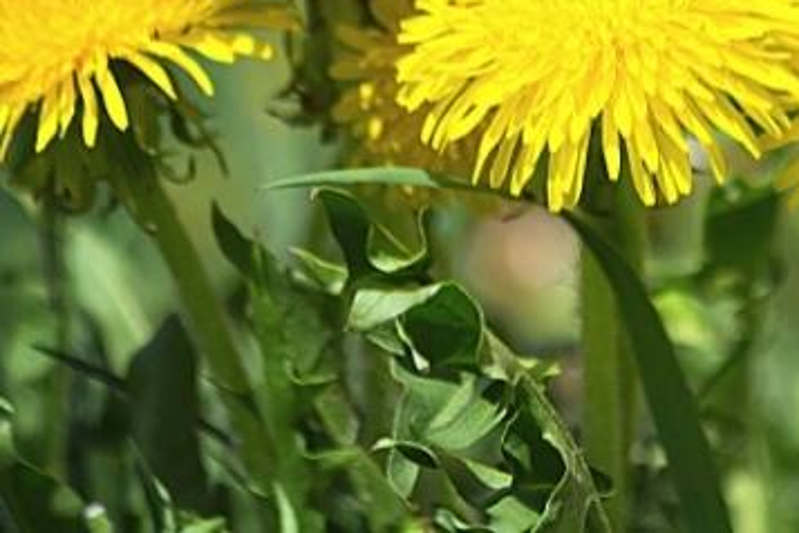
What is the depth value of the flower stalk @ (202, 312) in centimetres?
35.7 centimeters or so.
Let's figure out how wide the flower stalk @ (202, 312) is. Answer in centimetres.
Something like 0.4 centimeters.
